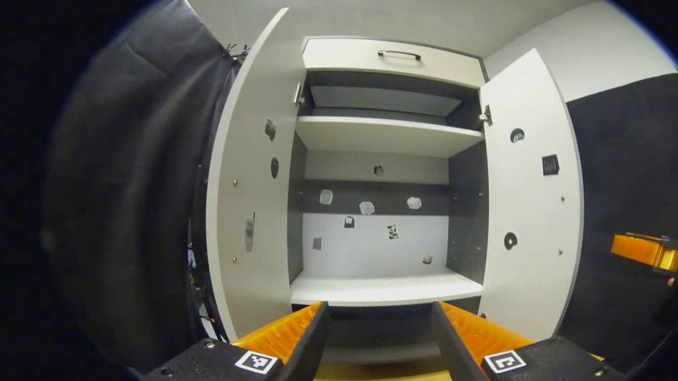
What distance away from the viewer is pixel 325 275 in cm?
61.7

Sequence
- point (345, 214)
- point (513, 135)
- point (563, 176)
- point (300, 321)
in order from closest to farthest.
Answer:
1. point (300, 321)
2. point (563, 176)
3. point (513, 135)
4. point (345, 214)

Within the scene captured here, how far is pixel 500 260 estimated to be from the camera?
0.362 m

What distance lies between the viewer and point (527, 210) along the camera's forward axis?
303mm

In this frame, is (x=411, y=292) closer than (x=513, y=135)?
No

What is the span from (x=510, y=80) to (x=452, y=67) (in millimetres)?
185

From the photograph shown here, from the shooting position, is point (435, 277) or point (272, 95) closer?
point (272, 95)

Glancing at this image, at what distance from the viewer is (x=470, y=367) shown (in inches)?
2.04

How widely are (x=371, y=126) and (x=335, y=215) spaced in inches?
12.70

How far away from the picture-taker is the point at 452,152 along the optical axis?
62.9 cm

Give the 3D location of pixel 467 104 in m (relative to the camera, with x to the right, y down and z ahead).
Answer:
(0.359, -0.296, 0.544)

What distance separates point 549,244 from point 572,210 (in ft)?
0.251

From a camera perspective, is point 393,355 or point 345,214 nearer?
point 393,355

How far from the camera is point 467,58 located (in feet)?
1.561

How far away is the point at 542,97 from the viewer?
0.806ft

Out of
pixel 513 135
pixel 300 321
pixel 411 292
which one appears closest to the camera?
pixel 300 321

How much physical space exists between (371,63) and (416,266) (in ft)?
2.260

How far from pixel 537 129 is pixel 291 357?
1.535ft

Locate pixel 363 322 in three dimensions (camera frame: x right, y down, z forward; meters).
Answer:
(0.059, 0.468, 0.604)

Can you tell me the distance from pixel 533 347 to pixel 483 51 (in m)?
2.474

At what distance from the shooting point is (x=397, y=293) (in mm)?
462

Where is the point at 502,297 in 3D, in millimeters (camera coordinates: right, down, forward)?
(321, 248, 325)

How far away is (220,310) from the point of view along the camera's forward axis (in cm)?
18.9
